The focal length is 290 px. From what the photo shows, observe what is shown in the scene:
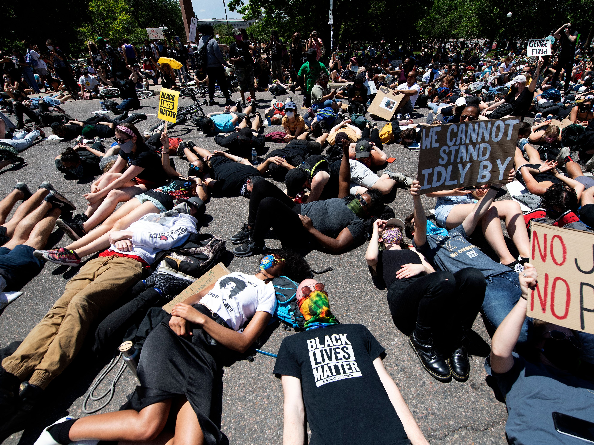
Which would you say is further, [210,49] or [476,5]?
[476,5]

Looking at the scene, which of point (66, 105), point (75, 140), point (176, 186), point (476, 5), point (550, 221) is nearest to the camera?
point (550, 221)

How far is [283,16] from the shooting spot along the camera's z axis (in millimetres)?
29644

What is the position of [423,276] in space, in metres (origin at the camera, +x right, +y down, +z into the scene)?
(1.21, 0.52, 2.70)

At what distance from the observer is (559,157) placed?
5335 mm

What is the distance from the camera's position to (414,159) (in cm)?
674

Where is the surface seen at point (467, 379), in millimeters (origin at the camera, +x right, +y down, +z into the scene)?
(1535, 1407, 2507)

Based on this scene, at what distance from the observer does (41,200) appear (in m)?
4.96

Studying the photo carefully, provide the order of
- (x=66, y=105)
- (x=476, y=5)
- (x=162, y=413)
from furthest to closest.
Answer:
(x=476, y=5), (x=66, y=105), (x=162, y=413)

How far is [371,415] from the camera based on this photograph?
1988 millimetres

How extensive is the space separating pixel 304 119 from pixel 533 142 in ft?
19.5

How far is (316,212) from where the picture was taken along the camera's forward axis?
4.18 metres

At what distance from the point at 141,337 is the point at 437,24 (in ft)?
248

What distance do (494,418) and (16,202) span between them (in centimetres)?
779

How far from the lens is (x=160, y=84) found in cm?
1745

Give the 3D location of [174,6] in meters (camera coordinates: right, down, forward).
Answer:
(-25.29, -45.05, 61.11)

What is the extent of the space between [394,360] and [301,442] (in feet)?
3.75

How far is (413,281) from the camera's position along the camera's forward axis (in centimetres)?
278

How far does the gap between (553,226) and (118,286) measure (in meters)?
4.07

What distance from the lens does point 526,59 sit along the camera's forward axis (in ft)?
67.6

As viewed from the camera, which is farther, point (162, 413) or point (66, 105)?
point (66, 105)

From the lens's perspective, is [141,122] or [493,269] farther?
[141,122]

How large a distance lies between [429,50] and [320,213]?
46.6 m
